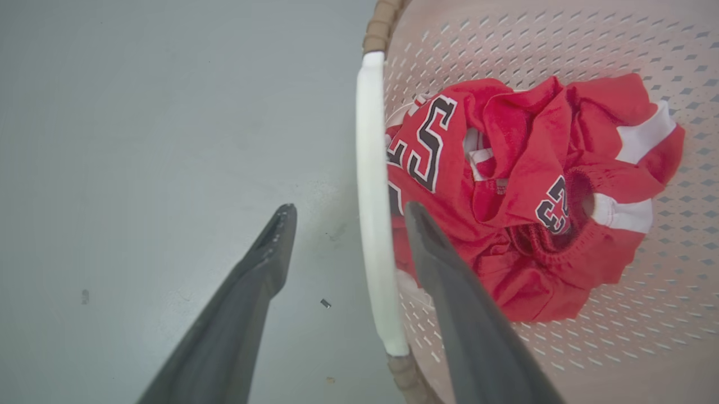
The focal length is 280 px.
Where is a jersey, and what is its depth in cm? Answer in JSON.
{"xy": [535, 167], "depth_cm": 19.6}
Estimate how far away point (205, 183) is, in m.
0.286
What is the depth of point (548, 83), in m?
0.198
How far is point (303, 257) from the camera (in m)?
0.277
